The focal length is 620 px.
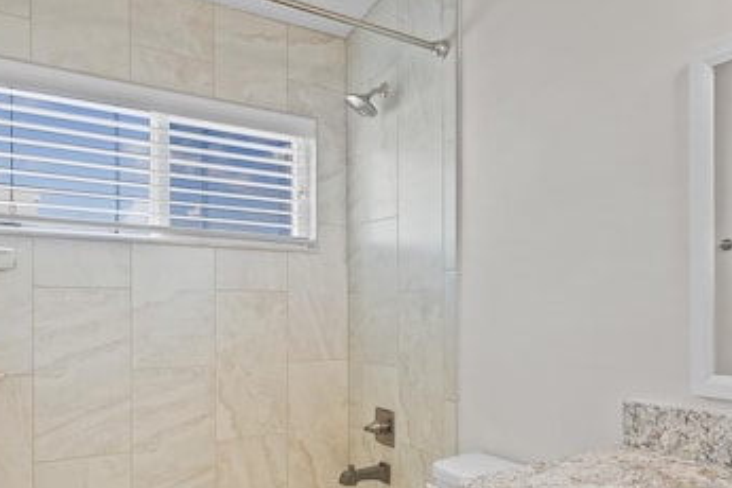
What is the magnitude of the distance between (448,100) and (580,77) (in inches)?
25.4

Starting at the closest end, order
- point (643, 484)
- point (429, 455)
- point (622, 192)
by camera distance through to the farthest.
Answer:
point (643, 484)
point (622, 192)
point (429, 455)

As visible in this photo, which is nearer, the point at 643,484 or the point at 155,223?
the point at 643,484

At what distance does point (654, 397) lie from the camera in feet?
4.53

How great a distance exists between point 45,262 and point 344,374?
128cm

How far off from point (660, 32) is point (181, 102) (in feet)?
6.32

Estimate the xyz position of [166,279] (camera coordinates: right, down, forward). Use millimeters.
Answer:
(-782, 154, 2612)

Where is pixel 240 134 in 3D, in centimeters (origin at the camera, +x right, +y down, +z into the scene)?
(-53, -46, 289)

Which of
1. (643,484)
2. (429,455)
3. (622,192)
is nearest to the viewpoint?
(643,484)

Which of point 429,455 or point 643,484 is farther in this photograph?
point 429,455

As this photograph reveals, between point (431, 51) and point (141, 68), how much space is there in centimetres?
115

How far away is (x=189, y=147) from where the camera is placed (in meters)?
2.78

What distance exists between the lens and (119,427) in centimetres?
247

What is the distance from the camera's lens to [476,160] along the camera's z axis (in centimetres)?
211

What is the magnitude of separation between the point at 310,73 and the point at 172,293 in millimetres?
1173

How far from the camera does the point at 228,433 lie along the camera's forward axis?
265 centimetres

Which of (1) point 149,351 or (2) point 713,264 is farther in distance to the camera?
(1) point 149,351

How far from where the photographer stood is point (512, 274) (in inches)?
74.7

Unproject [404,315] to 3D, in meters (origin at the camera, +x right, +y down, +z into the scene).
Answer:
(0.16, 0.29, 2.49)

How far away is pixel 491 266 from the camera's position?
78.6 inches

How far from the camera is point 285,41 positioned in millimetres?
2944

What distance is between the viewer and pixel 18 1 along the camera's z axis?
2.49 meters

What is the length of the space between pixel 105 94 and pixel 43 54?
0.22 metres
